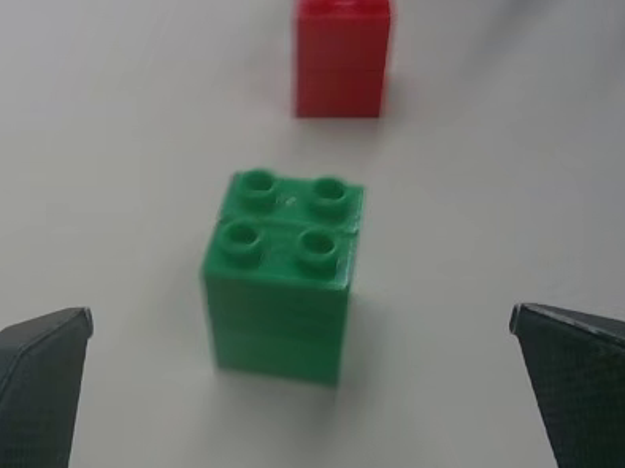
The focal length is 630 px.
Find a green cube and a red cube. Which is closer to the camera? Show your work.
Green cube: pixel (284, 272), depth: about 13.0 cm
Red cube: pixel (343, 38), depth: about 19.8 cm
Compare the depths: 13.0 < 19.8
Closer to the camera: green cube
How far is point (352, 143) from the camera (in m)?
0.21
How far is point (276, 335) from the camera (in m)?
0.14
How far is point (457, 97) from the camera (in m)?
0.22
